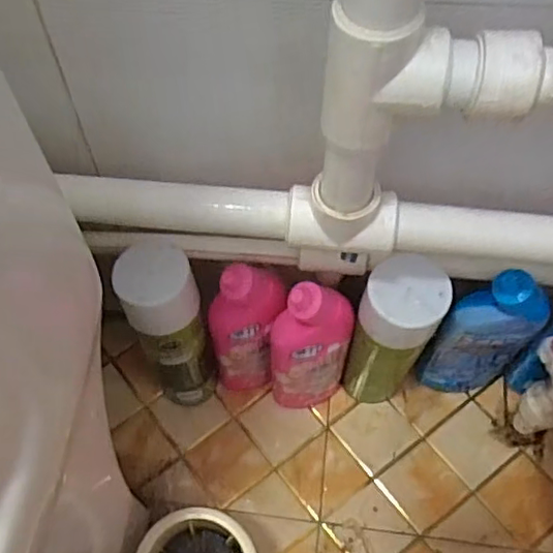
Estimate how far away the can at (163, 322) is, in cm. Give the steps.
Opposite edges: (141, 242), (194, 404)
Physical size ≈ 16.0 cm
Size in the image = √((194 - 141)² + (404 - 242)²) = 170 px
Focal length ≈ 640 px
Distance from the camera = focal length × physical size / size in the image = 640 × 16.0 / 170 = 60.2 cm
